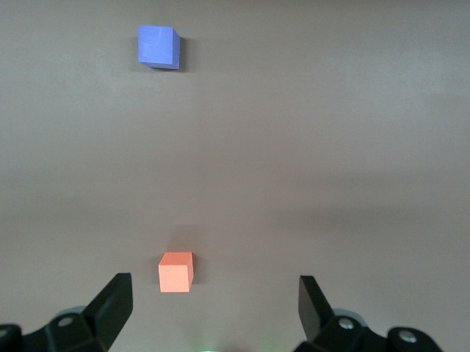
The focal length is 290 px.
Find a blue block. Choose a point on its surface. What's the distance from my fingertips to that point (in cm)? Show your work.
Where the fingertips would meet: at (218, 280), depth ≈ 16.4 cm
Blue block: at (158, 42), depth ≈ 48.8 cm
Ahead = object depth - fingertip depth = 48.8 - 16.4 = 32.4 cm
Right of the fingertips ≈ -12.4 cm
Down from the fingertips ≈ -29.4 cm
Straight-line distance = sqrt(ahead^2 + right^2 + down^2) = sqrt(32.4^2 + (-12.4)^2 + (-29.4)^2) = 45.5 cm
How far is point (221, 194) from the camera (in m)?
0.61
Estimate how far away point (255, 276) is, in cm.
65.3
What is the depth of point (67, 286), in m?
0.66
